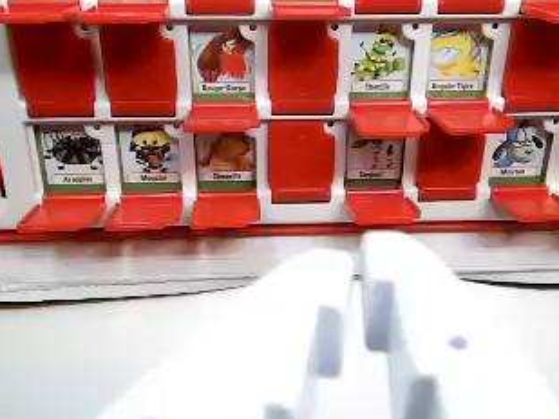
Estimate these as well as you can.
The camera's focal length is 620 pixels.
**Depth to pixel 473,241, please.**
28.6 centimeters

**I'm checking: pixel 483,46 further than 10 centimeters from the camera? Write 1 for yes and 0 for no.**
1

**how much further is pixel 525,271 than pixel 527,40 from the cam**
3.8 centimeters

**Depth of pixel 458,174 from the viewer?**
27.1 centimeters

